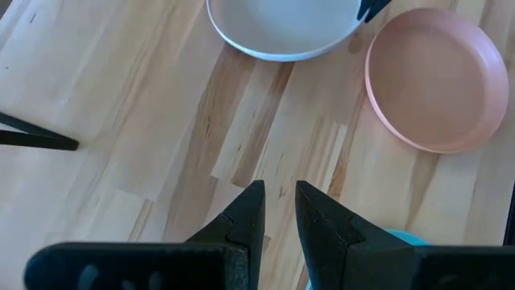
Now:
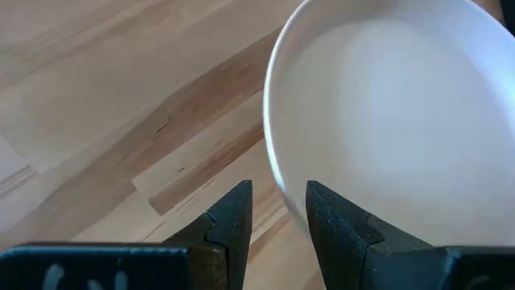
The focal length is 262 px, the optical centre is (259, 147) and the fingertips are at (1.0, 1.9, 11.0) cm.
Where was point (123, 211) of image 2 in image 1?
[219, 198]
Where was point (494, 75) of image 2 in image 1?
out of view
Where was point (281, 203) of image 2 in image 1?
[336, 126]
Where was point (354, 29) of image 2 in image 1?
out of view
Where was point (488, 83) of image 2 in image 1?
out of view
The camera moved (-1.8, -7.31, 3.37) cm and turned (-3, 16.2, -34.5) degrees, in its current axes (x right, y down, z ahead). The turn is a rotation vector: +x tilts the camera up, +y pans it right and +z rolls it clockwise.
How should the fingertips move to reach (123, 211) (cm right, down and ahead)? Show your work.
Match in image 1: (219, 198)
Lens distortion: small
Without the rotation = (219, 198) rotated by (3, -16.2, 34.5) degrees = (122, 131)
Parallax in y = 131 − 211 = -80 px
Pixels from centre = 131 − 147 = -16 px
Depth = (focal length × move down − pixels from centre × move ahead) ÷ parallax = (262 × (-7.31) − (-16) × 3.37) ÷ (-80) = (-1915.22 − (-53.92)) ÷ (-80) = -1861.3 ÷ (-80) = 23.3 cm
Right of the camera ≈ -12.2 cm
Down from the camera ≈ 5.8 cm
From the fingertips = (right, down, depth) − fingertips = (-12.2, 5.8, 23.3) − (1.0, 1.9, 11.0) = (-13.2, 3.9, 12.3) cm
Would the fingertips close on that exact spot? no
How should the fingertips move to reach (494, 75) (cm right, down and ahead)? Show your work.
Match in image 1: out of view, so can't triangulate
Estimated depth ≈ 19.8 cm
Right of the camera ≈ 18.0 cm
Down from the camera ≈ -5.5 cm
From the fingertips = (right, down, depth) − fingertips = (18.0, -5.5, 19.8) − (1.0, 1.9, 11.0) = (17.0, -7.4, 8.8) cm
Would the fingertips close on that exact spot? no
